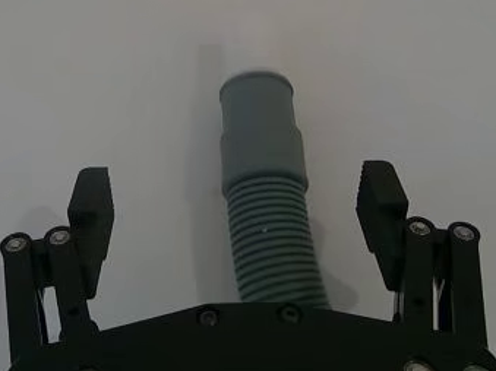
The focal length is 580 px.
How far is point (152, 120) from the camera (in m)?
0.219
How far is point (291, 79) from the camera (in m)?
0.225
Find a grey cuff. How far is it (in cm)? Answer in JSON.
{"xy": [262, 114], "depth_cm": 18.4}
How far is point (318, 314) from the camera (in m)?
0.110
